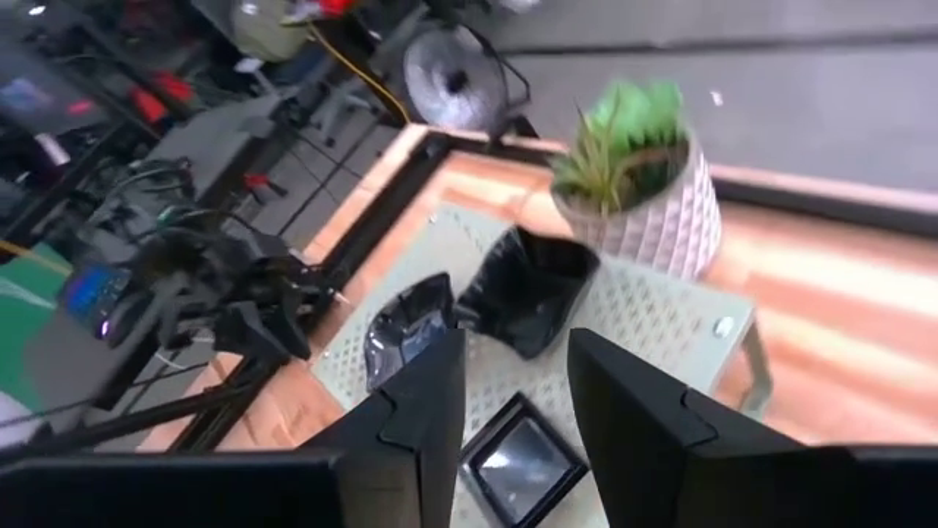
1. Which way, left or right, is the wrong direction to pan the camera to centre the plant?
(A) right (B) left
(B)
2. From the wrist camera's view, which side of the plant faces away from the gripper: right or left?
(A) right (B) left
(A)
